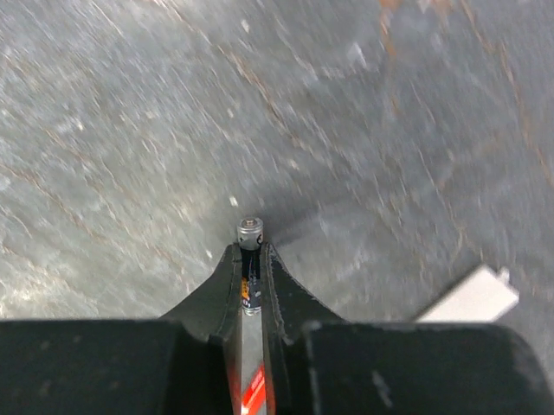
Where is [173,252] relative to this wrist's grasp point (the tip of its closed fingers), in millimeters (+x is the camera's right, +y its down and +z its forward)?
(-34, 1, 6)

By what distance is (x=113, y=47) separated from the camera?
0.12 metres

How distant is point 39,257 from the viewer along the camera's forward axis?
15.5cm

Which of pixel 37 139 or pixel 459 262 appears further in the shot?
pixel 459 262

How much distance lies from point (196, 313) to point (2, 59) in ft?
0.39

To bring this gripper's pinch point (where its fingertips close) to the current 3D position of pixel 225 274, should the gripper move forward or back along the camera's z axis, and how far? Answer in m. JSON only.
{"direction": "back", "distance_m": 0.044}

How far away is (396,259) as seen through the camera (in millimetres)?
157

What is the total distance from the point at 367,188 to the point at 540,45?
7.2cm

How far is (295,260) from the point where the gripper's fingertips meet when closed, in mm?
20

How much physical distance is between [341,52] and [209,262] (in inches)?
3.76

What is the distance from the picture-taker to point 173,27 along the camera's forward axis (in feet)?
0.40

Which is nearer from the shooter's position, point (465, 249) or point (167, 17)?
point (167, 17)

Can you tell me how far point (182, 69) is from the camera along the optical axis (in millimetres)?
128

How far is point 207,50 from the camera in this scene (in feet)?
0.41

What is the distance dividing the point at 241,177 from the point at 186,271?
4.9 centimetres

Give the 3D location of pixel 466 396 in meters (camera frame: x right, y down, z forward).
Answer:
(0.015, 0.015, 0.030)

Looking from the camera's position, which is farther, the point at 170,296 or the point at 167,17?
the point at 170,296

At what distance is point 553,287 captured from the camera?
0.535 ft

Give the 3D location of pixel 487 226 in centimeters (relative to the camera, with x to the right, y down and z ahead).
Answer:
(8.3, 0.8, 15.2)

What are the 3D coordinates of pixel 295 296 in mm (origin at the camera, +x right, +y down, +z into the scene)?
(4, 21, 90)

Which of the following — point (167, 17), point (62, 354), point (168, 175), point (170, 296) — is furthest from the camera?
point (170, 296)

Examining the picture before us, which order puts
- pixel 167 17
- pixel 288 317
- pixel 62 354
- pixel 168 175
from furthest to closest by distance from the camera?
pixel 168 175
pixel 167 17
pixel 288 317
pixel 62 354

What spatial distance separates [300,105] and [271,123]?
1.2cm

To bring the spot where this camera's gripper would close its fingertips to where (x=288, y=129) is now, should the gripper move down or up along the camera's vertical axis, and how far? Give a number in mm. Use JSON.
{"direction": "up", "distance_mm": 46}

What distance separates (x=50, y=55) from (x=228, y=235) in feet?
0.30

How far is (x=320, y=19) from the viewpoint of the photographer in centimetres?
12.3

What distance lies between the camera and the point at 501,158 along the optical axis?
142mm
